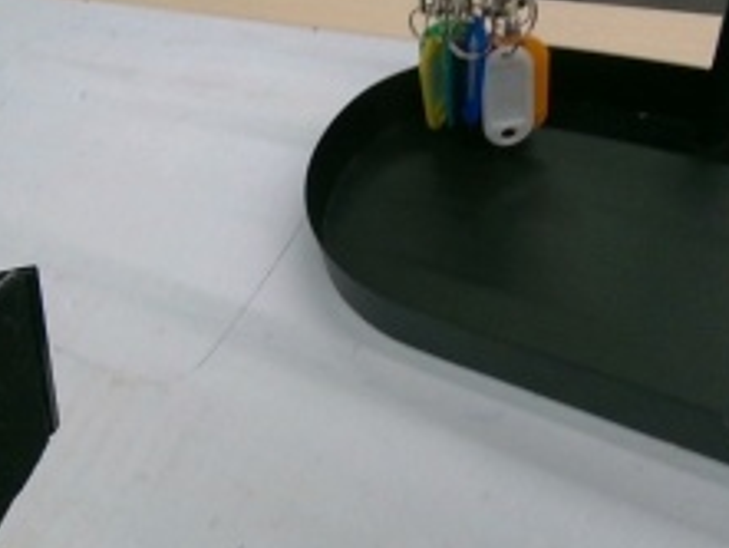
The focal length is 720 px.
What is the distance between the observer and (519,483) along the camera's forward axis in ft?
0.81

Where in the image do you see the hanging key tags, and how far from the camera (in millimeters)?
(479, 74), 309 millimeters

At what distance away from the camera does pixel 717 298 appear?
274mm

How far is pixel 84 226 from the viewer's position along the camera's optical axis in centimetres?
35.7

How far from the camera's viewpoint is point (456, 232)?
314 mm

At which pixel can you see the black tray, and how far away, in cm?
(608, 278), 28.7 cm

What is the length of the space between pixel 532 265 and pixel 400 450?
0.308ft

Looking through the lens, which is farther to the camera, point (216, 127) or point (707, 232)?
point (216, 127)

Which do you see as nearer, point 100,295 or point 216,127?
point 100,295

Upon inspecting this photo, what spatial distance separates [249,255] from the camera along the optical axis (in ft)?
1.06

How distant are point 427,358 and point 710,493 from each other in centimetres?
10.3

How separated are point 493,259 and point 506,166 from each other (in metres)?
0.05

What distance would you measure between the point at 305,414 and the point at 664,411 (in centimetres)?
12.4

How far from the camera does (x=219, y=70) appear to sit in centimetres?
42.0

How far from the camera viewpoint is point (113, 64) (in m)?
0.45

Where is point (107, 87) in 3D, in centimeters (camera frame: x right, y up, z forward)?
(-16.0, 11.6, 43.2)

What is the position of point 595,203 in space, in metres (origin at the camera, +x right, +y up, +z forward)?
(0.097, 0.030, 0.311)

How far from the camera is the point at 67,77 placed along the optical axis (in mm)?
448

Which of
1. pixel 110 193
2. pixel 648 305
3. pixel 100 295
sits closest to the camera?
pixel 648 305
